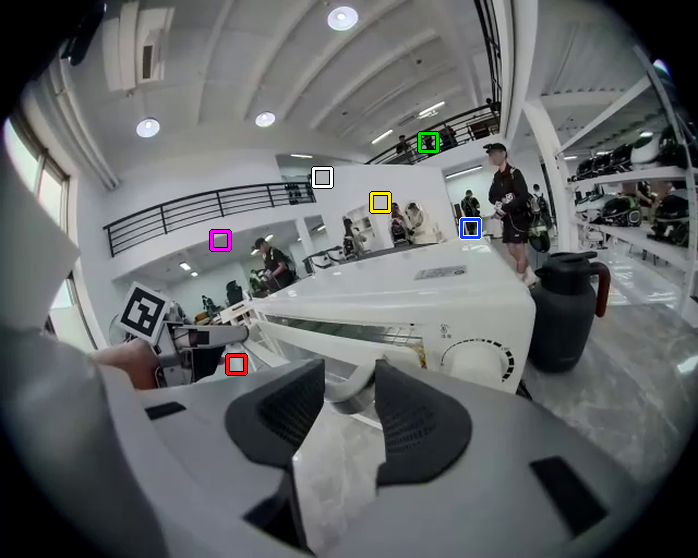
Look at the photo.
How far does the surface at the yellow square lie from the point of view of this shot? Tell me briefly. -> 12.3 ft, roughly.
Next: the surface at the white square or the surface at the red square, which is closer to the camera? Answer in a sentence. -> The surface at the red square is nearer the lens.
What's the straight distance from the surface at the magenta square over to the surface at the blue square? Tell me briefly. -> Roughly 22.3 ft.
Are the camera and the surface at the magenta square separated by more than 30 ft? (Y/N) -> N
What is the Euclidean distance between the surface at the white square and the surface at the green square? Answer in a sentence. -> I'd say 11.3 ft.
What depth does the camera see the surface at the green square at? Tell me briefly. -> 12.5 ft from the camera.
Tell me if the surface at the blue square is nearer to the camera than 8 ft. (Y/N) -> N
